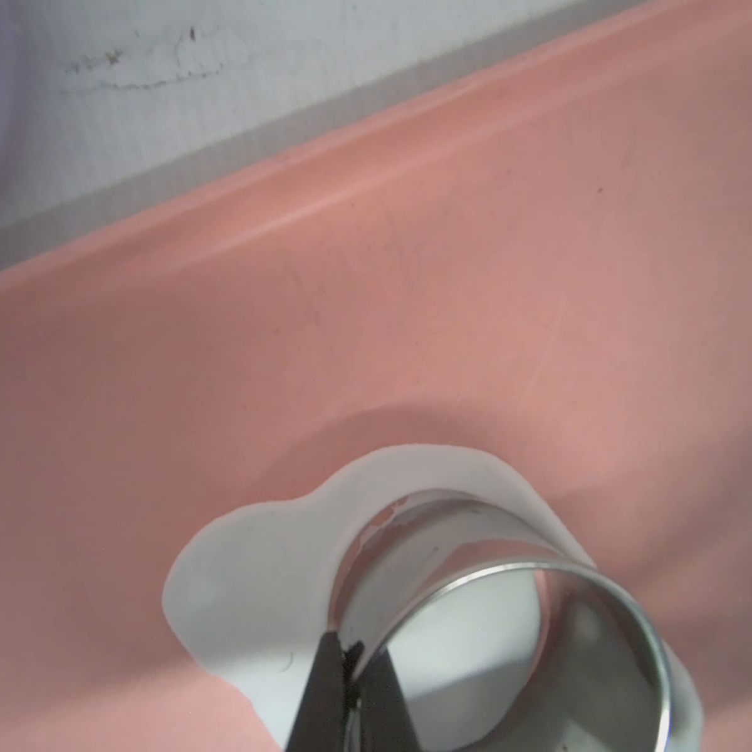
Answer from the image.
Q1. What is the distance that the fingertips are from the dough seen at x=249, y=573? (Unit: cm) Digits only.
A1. 2.4

